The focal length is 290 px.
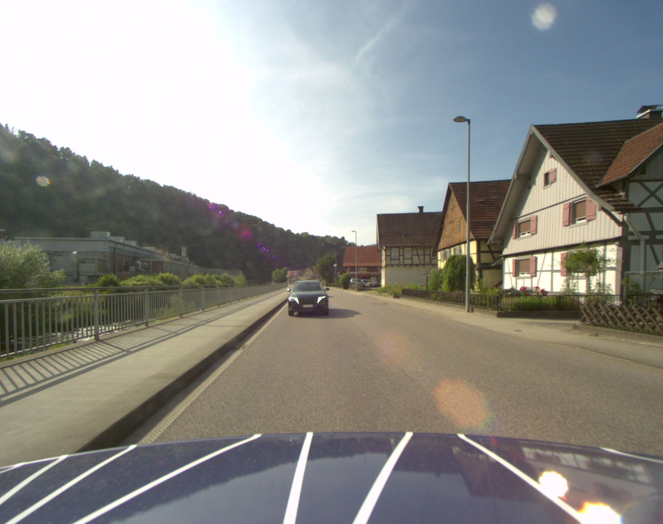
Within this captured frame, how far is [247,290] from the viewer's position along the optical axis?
23.0m

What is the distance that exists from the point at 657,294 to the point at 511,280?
869 centimetres

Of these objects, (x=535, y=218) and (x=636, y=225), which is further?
(x=535, y=218)

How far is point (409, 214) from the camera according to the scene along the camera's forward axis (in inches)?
1647

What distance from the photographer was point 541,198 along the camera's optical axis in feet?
58.4

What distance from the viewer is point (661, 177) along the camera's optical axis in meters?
12.8

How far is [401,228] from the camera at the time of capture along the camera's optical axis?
40.0 meters

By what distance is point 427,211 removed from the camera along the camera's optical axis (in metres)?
41.9

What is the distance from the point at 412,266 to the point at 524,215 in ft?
61.6

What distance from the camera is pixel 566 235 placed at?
15631mm

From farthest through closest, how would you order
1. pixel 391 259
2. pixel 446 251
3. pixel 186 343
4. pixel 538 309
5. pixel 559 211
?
1. pixel 391 259
2. pixel 446 251
3. pixel 559 211
4. pixel 538 309
5. pixel 186 343

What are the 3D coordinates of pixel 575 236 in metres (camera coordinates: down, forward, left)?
(-1.12, 15.08, -11.54)

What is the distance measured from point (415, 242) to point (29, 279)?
44725 millimetres

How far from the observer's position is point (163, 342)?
6.93 metres

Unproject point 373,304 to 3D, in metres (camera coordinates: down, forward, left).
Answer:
(2.88, 19.54, -2.73)

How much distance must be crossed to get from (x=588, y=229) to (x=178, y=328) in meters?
17.7

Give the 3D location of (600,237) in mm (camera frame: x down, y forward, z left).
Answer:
(-987, 13682, -11449)

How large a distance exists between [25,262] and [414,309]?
137ft

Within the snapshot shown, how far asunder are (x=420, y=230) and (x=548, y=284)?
75.6ft

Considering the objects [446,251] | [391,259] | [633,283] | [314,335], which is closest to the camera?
[314,335]

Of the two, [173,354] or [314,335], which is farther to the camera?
[314,335]

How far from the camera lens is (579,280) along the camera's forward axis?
1465 centimetres

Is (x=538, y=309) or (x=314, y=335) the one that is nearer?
(x=314, y=335)
